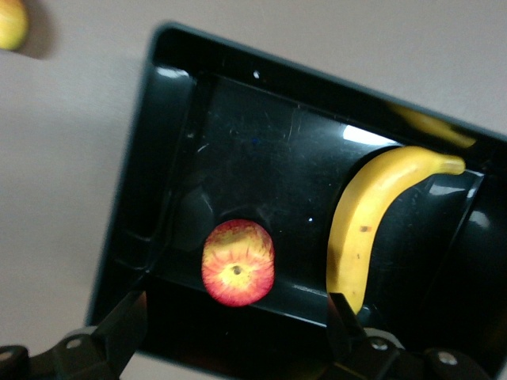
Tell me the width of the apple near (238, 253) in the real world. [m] 0.061 meters
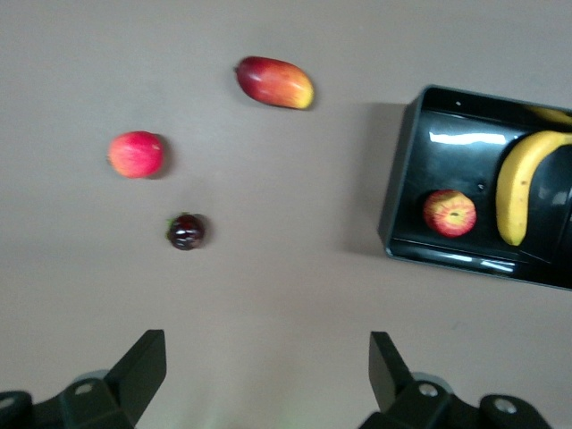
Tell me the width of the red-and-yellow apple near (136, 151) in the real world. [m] 0.082 meters
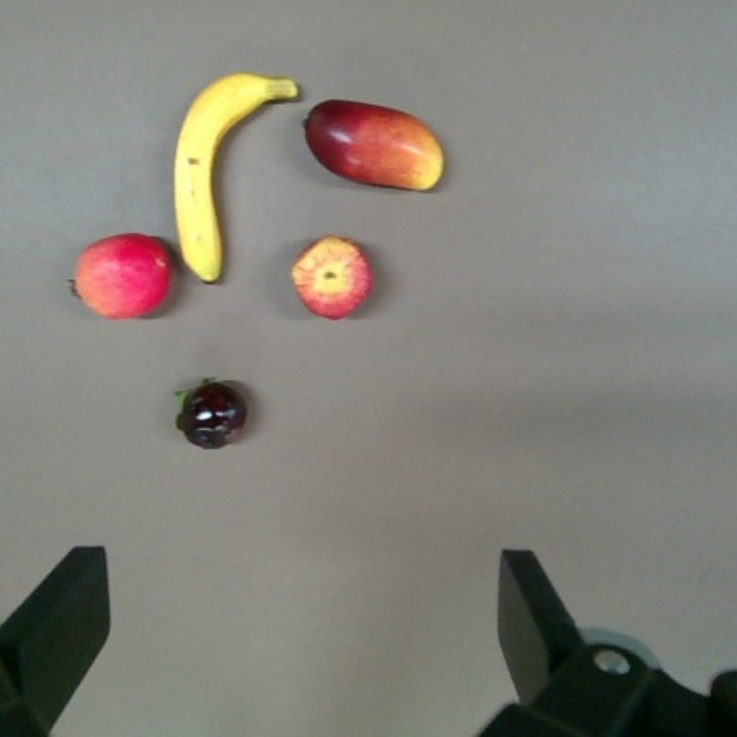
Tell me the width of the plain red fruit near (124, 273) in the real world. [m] 0.079 meters
